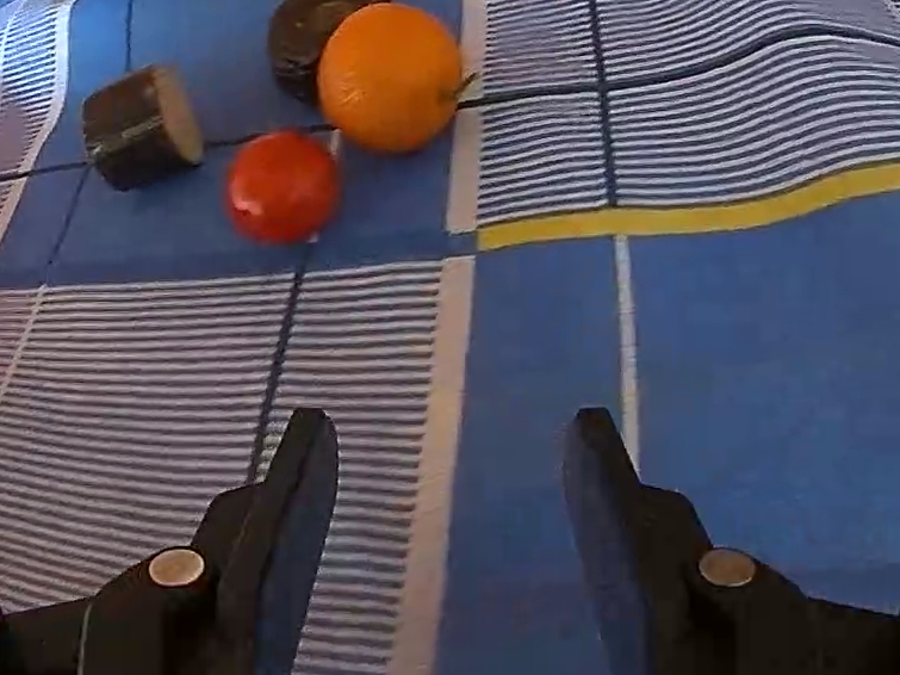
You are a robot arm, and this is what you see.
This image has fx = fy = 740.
- Hey, how would you shift the red round fruit @ (283, 187) so it ends up where the orange @ (389, 63) is? Use the camera's left/right, up/down and forward/back.
- right 2.6 cm, up 3.0 cm and back 0.1 cm
- Given a maximum jaw aperture of 1 cm, is the red round fruit @ (283, 187) too wide to be grasped between the jaws? Return a boolean.
- true
- Would the orange @ (389, 63) be narrow enough for fingers opened to 1 cm? Return a boolean.
- false
